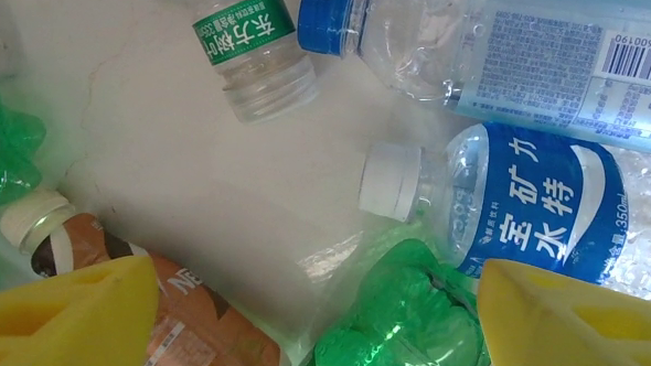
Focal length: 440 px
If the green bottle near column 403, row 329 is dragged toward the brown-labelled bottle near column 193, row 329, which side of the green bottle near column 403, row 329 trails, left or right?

Right.

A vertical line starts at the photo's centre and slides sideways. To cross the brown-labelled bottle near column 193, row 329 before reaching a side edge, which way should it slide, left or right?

Left.

